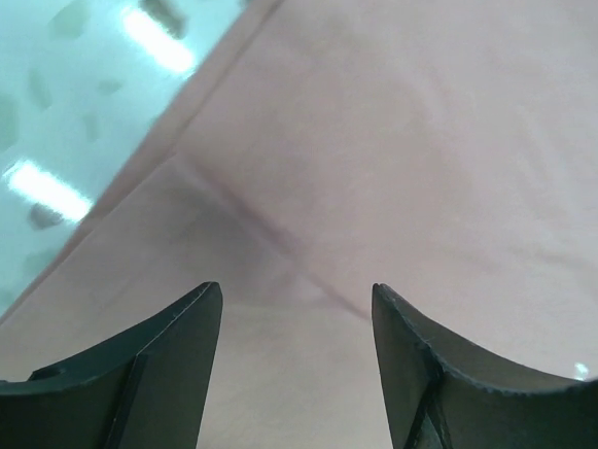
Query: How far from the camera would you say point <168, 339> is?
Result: Point <168, 339> sits about 3.8 inches away.
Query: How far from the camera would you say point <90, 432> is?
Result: Point <90, 432> sits about 2.5 inches away.
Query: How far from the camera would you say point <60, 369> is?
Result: Point <60, 369> sits about 3.0 inches away.
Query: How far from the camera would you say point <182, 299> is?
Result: Point <182, 299> sits about 4.9 inches away.
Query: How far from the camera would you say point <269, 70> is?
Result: Point <269, 70> sits about 6.9 inches away.
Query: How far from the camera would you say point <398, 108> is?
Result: Point <398, 108> sits about 7.7 inches away.
